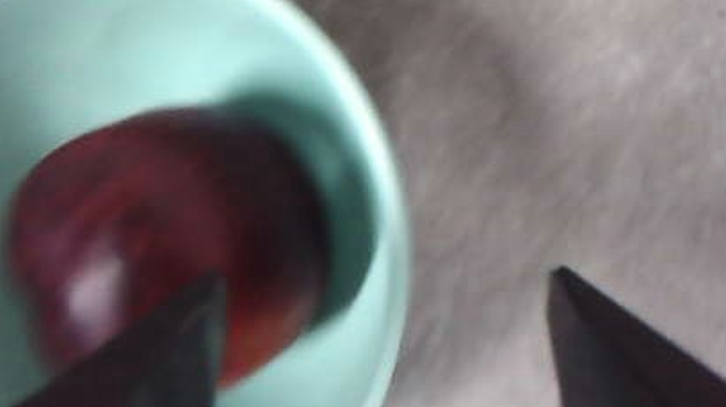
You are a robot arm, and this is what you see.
1. If the robot grabbed at the view's centre and missed the dark maroon plum, which way should the next attempt move, left or right?
Left.
2. To bring the dark maroon plum to the middle of the view, should the viewport pan right or left?
Left.
